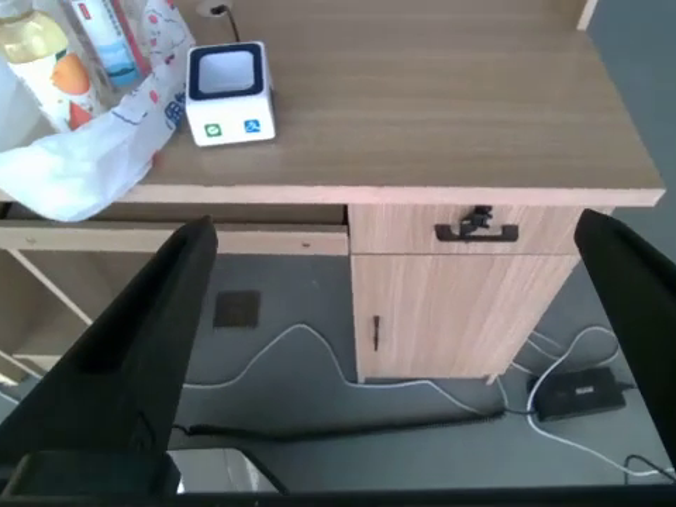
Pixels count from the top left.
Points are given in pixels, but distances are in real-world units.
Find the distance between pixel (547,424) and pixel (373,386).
41.1 centimetres
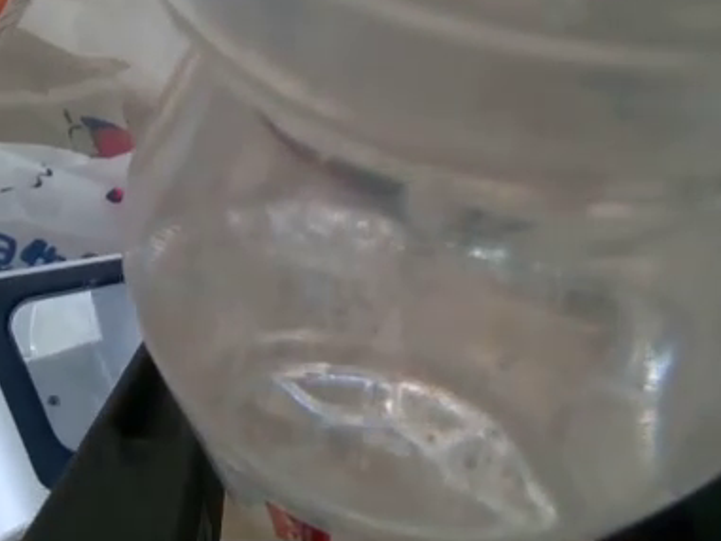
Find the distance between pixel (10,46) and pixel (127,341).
21.3 centimetres
